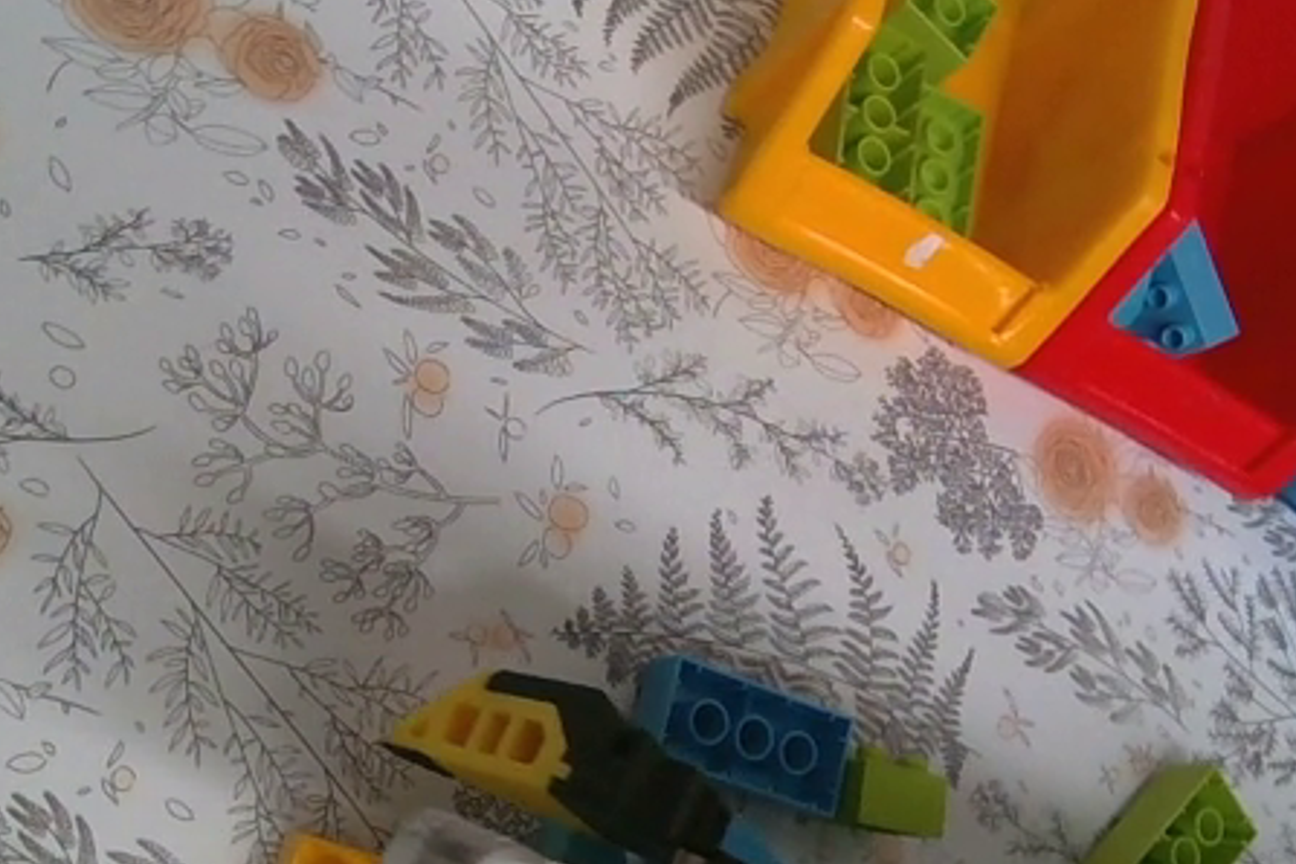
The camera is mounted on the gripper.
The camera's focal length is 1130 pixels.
### The light green lego seen at (1178, 833) or the green brick seen at (897, 795): which is more compact in the real world?
green brick

### From the camera's view, compared with the green brick seen at (897, 795), is the light green lego seen at (1178, 833) right or left?
right

### To land on the green brick seen at (897, 795), should the yellow bin seen at (1077, 76) move up or down on screen?
down

### To get the light green lego seen at (1178, 833) to the yellow bin seen at (1077, 76), which way does it have to go in the frame: down or up?
up

